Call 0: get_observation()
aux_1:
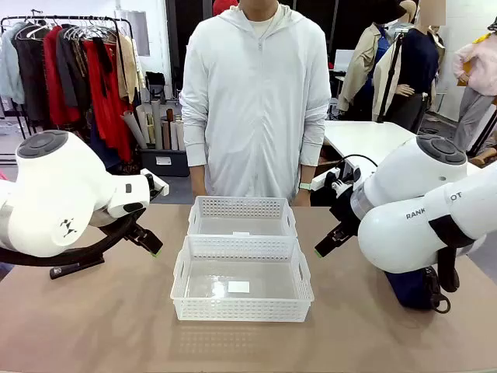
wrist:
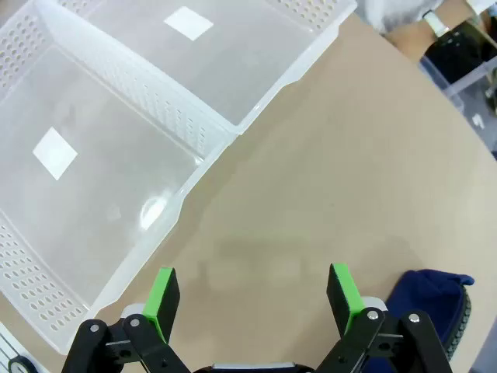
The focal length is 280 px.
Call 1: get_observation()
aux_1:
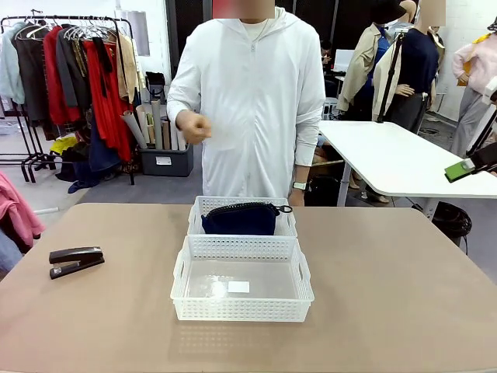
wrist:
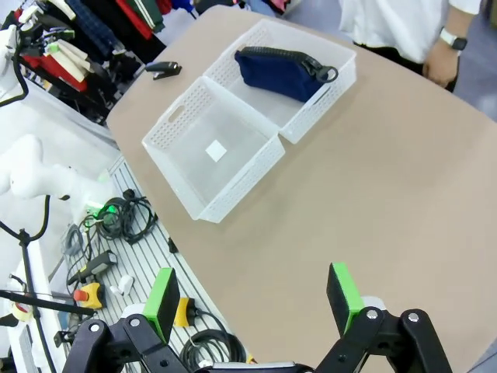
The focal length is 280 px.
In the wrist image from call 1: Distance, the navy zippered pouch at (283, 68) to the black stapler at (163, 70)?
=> 46 cm
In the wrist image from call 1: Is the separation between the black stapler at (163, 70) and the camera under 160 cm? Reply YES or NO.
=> YES
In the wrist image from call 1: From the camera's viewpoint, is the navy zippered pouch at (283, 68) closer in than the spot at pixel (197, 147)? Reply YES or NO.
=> YES
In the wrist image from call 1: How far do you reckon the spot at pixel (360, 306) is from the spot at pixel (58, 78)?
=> 225 cm
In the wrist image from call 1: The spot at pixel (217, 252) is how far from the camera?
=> 53 cm
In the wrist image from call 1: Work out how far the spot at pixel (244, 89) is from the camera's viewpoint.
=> 65 cm
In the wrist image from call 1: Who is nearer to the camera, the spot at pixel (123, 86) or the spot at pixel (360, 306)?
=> The spot at pixel (360, 306)
